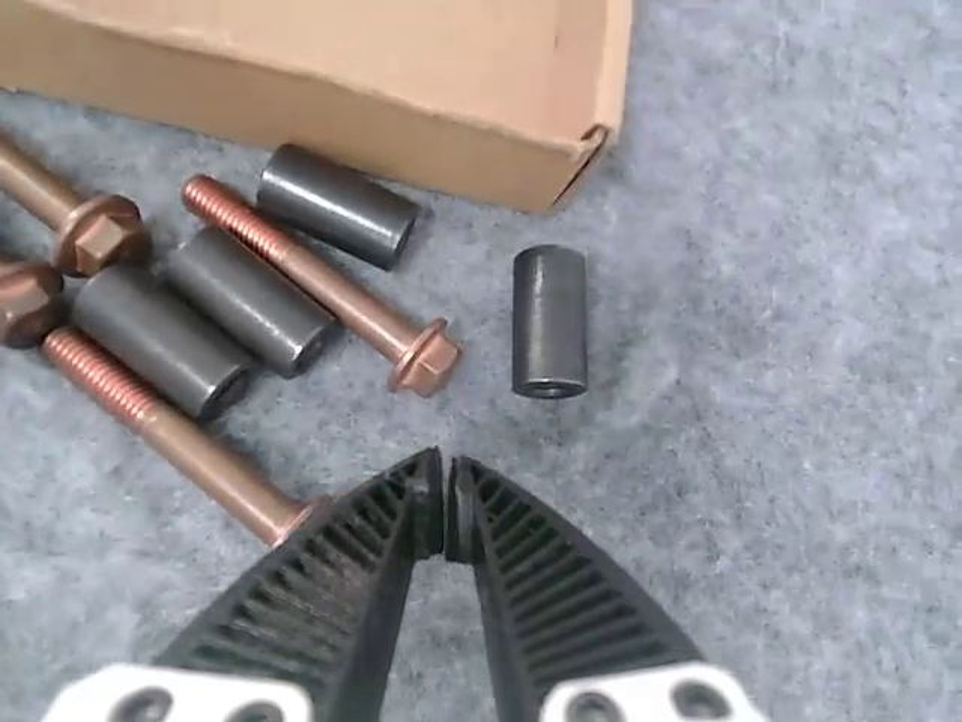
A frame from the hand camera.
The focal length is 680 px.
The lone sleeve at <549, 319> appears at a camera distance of 16 cm.
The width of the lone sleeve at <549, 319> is 2 cm.
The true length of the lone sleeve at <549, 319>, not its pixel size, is 4 cm.
